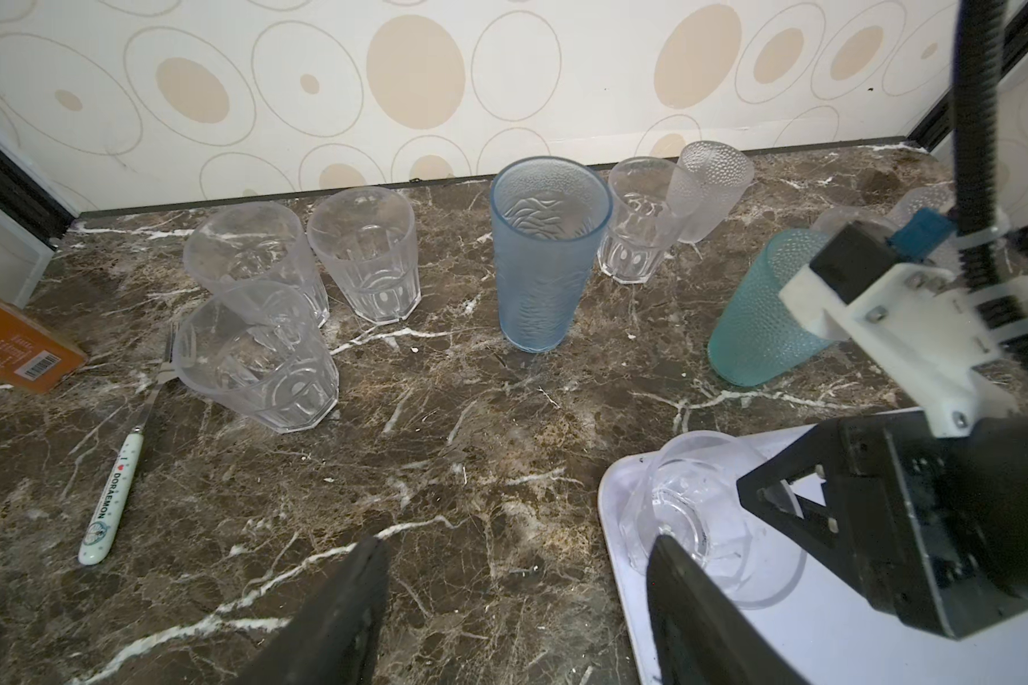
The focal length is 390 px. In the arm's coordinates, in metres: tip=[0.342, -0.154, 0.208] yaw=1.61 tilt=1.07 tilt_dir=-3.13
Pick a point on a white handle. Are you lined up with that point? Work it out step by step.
White handle: pixel (120, 474)
Spot straight below the gripper: (495, 604)
Gap right in the picture ≈ -0.275 m
Gap up in the picture ≈ 0.076 m
Picture right, in the arm's axes = (cos(yaw), sin(yaw)) = (cos(1.61), sin(1.61)) = (-0.039, 0.999)
Picture up, in the arm's axes = (-sin(yaw), cos(yaw)) = (-0.999, -0.039)
Move = gap right * picture right + gap up * picture up = -0.275 * (-0.039, 0.999) + 0.076 * (-0.999, -0.039) = (-0.065, -0.278) m
New position = tip + move = (0.342, -0.154) + (-0.065, -0.278) = (0.277, -0.432) m
Distance to move = sqrt((-0.065)^2 + (-0.278)^2) = 0.285 m
Lined up (within 0.02 m)? 0.285 >= 0.02, so no
